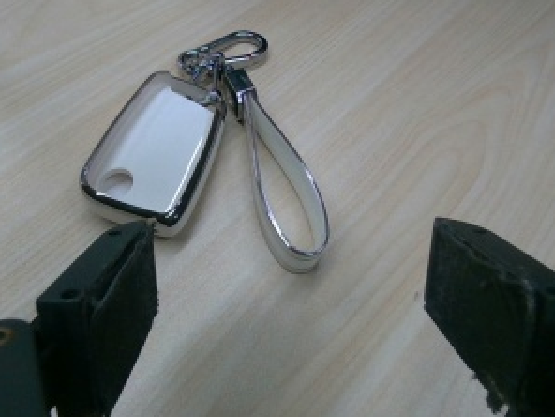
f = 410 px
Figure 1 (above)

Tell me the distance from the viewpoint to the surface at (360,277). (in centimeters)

It's about 14.8cm away.

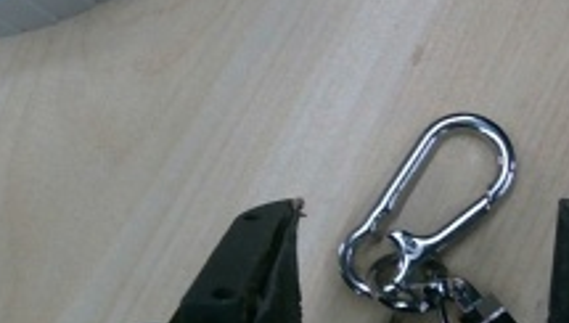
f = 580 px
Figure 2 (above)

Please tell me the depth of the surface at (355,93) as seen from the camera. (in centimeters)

13.2cm.

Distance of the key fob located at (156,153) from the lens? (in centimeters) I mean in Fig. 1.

Somewhere near 15.1cm.

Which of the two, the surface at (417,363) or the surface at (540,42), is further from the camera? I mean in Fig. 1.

Farther: the surface at (540,42)

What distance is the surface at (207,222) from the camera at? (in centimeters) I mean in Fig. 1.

It's roughly 15.2cm from the lens.

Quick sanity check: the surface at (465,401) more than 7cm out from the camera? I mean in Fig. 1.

Yes.

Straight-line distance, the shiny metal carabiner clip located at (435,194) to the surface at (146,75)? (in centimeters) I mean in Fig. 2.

About 7.5cm apart.

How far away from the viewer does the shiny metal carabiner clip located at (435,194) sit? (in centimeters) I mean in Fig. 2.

I'd estimate 12.4cm.

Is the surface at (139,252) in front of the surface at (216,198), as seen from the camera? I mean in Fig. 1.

Yes.

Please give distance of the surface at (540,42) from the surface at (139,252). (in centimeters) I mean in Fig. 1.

It comes to 24.4cm.

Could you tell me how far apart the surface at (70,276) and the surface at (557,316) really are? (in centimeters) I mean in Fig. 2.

I get 11.0cm.

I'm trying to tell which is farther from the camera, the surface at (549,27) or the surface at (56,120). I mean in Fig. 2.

the surface at (56,120)

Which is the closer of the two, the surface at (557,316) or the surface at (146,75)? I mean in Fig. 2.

The surface at (557,316) sits closer.

